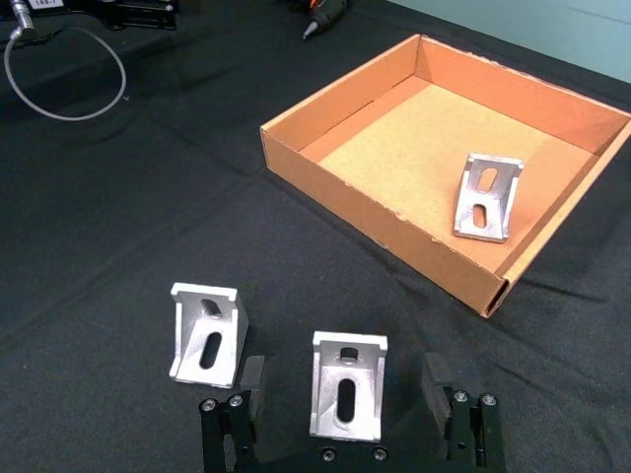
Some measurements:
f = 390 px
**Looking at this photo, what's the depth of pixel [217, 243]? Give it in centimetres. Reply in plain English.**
Depth: 27 cm.

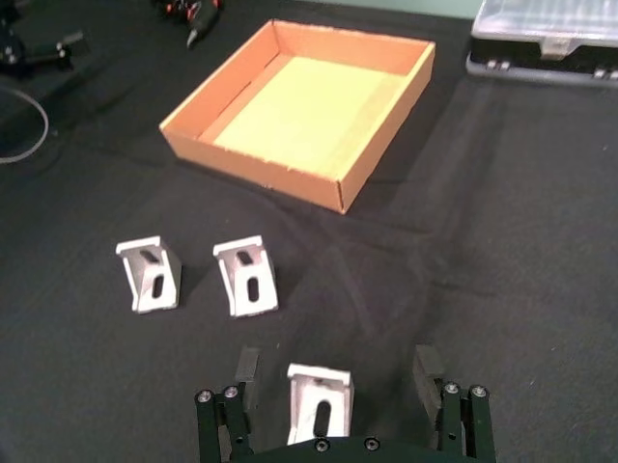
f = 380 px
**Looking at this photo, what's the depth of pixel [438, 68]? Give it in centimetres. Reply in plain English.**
Depth: 41 cm.

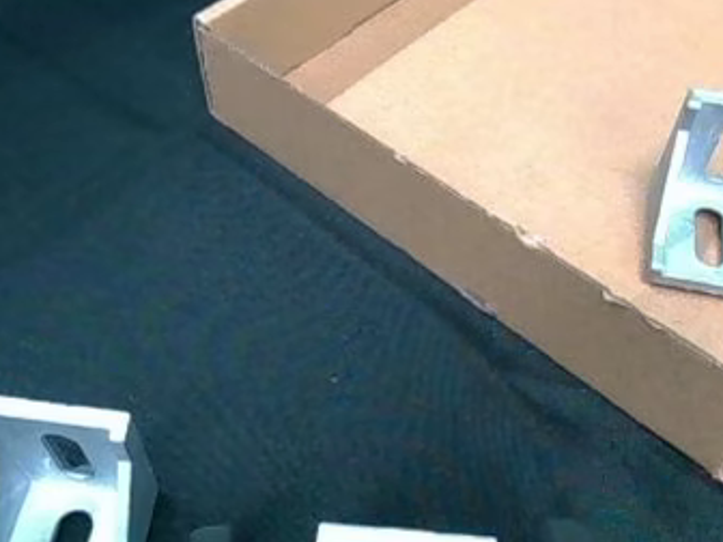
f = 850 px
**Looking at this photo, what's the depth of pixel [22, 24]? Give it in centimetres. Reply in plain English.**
Depth: 32 cm.

